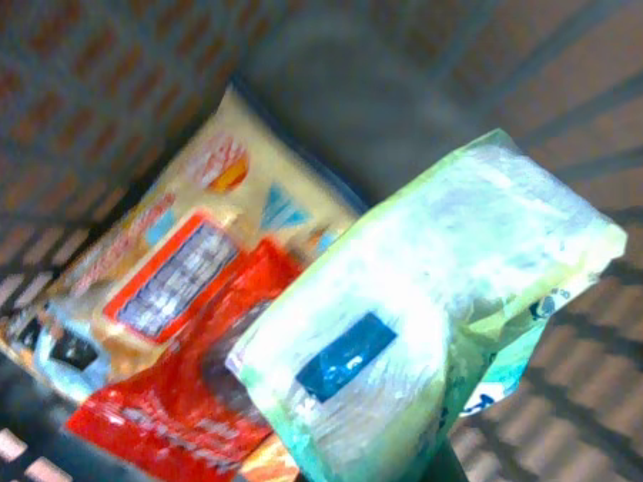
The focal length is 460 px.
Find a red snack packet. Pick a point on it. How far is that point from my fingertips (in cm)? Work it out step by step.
Where the fingertips would meet: pixel (381, 422), depth ≈ 9.5 cm
Red snack packet: pixel (174, 419), depth ≈ 26.2 cm
Ahead = object depth - fingertip depth = 26.2 - 9.5 = 16.7 cm
Right of the fingertips ≈ -11.9 cm
Down from the fingertips ≈ 5.8 cm
Distance = √(ahead² + right² + down²) = √(16.7² + (-11.9)² + 5.8²) = 21.3 cm
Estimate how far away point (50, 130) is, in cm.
20.8
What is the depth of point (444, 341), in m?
0.071
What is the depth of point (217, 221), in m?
0.271
